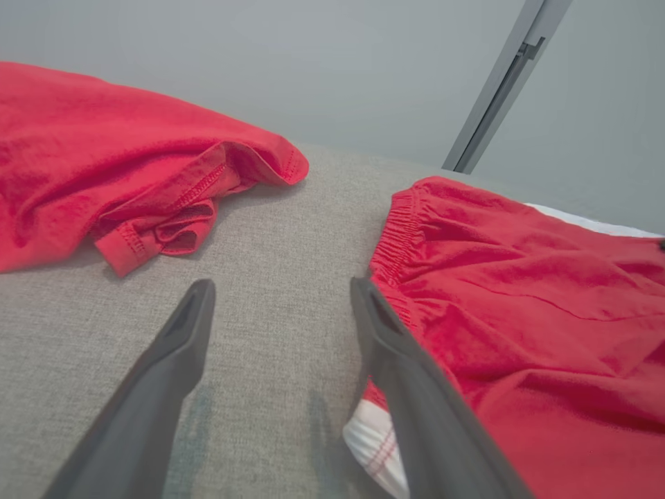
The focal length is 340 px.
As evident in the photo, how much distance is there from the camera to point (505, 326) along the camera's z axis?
0.547 feet

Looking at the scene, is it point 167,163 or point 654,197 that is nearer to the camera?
point 167,163

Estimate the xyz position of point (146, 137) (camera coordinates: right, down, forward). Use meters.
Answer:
(-0.101, -0.061, 0.173)

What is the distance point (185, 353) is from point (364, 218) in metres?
0.196

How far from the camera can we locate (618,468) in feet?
0.498

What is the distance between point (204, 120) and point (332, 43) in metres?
0.413

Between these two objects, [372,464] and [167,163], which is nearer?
[372,464]

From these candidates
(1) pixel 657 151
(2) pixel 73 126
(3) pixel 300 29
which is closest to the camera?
(2) pixel 73 126

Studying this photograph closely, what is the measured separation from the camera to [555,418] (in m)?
0.156

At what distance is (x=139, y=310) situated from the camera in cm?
15.2

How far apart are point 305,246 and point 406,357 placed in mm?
144

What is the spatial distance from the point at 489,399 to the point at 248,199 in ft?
0.584

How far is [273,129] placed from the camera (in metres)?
0.617

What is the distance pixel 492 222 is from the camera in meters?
0.243

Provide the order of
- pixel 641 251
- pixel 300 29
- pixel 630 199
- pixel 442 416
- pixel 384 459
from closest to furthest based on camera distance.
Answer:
pixel 442 416, pixel 384 459, pixel 641 251, pixel 300 29, pixel 630 199

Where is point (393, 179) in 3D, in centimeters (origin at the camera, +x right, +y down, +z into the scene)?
(5.7, -6.7, 33.4)

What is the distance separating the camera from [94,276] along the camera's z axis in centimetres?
15.7

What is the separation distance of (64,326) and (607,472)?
9.32 inches

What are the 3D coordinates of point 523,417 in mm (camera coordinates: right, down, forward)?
(78, 69, 151)

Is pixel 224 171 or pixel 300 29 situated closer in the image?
pixel 224 171

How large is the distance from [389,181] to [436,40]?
0.376m

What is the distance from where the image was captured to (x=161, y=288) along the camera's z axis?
0.163 metres

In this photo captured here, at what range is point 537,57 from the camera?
1.957 feet
